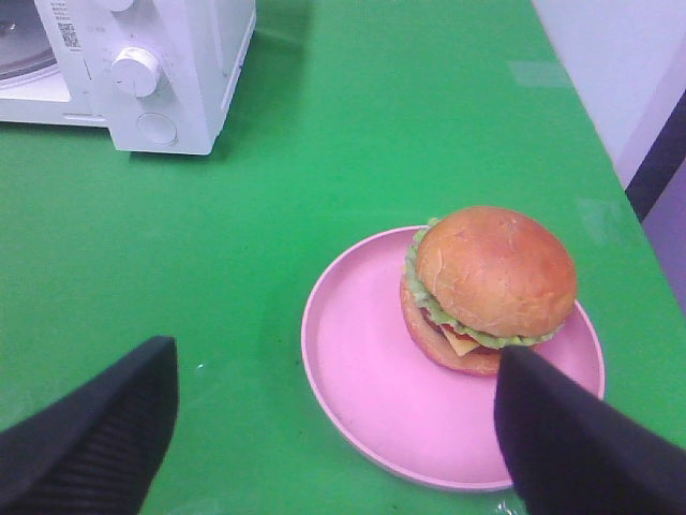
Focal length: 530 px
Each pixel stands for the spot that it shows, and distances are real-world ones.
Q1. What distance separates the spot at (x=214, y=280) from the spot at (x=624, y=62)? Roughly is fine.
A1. My estimate is 63 centimeters.

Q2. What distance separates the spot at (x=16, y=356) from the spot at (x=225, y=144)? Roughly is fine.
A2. My estimate is 26 centimeters.

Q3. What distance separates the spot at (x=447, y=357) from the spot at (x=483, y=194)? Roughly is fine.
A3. My estimate is 20 centimeters.

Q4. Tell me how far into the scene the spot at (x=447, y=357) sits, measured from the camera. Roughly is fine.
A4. 37 centimeters, roughly.

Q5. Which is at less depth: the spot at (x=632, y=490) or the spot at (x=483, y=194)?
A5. The spot at (x=632, y=490), I think.

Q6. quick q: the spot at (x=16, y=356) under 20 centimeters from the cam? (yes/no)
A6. no

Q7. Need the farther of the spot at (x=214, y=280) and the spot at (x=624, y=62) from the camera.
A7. It's the spot at (x=624, y=62).

